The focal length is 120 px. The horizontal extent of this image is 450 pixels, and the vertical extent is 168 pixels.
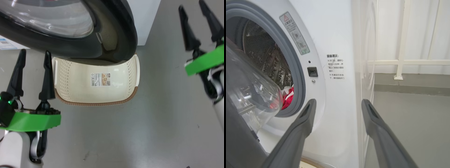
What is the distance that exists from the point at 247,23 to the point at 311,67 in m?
0.291

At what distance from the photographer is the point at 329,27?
17.3 centimetres

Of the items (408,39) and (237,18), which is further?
(408,39)

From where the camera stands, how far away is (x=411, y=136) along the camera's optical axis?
1.927 ft

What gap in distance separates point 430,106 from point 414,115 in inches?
6.52

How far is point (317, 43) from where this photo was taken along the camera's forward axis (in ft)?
0.630

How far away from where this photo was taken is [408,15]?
759 millimetres

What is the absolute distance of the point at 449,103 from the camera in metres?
0.777

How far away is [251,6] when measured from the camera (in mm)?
221

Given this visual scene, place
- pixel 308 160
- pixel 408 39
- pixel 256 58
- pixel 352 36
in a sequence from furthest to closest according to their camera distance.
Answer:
pixel 408 39, pixel 256 58, pixel 308 160, pixel 352 36

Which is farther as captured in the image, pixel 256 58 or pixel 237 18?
pixel 256 58

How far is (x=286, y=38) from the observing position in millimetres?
230

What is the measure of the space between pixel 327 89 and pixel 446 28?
3.433ft

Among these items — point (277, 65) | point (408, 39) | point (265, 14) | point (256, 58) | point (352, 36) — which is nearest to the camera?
point (352, 36)

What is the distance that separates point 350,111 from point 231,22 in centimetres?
38.6

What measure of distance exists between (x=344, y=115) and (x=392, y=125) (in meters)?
0.547

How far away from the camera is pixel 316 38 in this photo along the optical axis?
0.188 m

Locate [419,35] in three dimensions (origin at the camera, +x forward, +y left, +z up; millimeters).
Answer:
(857, -617, 367)

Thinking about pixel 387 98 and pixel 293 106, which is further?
pixel 387 98

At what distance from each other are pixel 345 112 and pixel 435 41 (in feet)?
3.295

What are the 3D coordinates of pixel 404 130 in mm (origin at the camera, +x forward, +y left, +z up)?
(623, -360, -256)

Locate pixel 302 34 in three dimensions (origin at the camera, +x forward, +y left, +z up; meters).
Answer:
(0.211, 0.066, 0.093)

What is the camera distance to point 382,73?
1.129 metres
